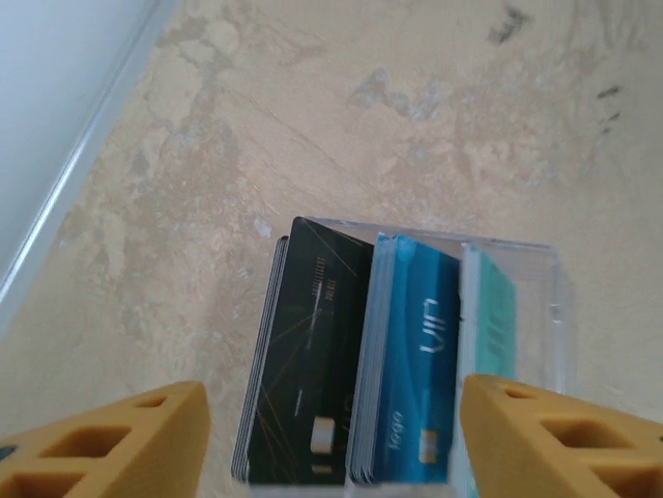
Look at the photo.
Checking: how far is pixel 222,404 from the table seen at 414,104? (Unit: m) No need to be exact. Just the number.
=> 0.21
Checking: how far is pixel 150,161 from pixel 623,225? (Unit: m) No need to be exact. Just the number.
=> 0.29
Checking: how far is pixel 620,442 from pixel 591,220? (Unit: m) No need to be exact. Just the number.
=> 0.17
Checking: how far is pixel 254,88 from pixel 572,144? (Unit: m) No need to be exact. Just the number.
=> 0.20
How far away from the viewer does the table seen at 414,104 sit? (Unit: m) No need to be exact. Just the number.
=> 0.25
